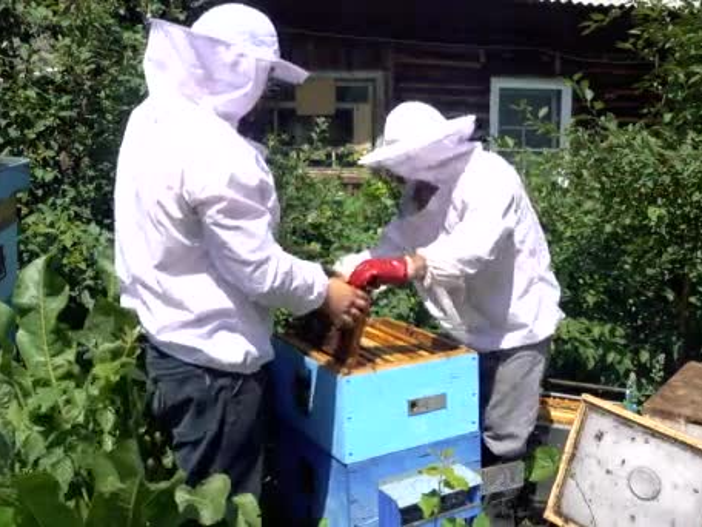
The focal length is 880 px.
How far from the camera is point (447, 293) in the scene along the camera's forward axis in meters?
2.41

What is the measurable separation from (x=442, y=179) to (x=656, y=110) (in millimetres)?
1424

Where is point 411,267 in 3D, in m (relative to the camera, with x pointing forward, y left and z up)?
(2.17, -0.15, -0.01)

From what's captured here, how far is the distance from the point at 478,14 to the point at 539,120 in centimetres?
424

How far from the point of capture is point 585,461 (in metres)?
2.43

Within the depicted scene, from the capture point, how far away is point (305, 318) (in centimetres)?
232

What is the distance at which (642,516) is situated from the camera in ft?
7.59

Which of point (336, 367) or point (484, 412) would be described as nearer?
point (336, 367)

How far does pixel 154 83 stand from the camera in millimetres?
1953

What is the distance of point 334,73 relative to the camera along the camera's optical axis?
713 cm

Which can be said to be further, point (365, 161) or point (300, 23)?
point (300, 23)

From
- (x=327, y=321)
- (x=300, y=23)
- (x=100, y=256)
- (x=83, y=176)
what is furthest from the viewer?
(x=300, y=23)

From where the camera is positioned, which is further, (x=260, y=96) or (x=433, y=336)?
(x=433, y=336)

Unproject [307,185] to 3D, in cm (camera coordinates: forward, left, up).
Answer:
(377, 19, 33)

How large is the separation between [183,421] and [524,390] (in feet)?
3.23

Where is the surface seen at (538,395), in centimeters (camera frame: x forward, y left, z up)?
(249, -53, -38)

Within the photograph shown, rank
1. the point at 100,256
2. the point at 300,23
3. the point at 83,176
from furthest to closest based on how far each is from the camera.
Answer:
the point at 300,23
the point at 83,176
the point at 100,256

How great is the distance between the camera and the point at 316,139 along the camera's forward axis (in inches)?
150

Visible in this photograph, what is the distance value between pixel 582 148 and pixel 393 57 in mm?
4264

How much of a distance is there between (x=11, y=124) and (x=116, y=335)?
1455mm

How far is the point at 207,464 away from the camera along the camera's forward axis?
199 cm

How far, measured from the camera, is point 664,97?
3.31 meters

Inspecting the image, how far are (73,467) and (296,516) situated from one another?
1.99 feet
